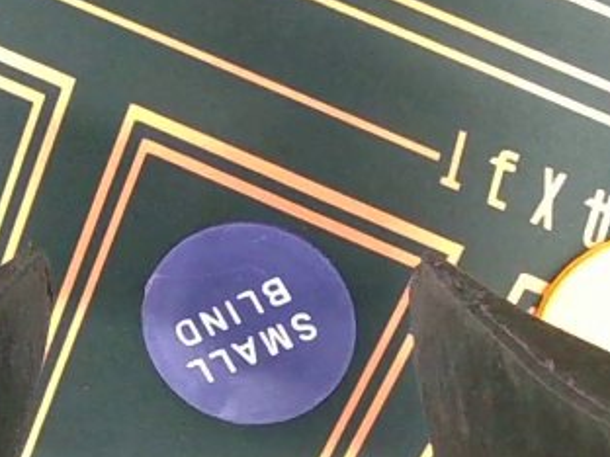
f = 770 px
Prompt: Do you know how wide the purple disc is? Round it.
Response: About 5 cm

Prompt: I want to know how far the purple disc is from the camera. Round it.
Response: About 17 cm

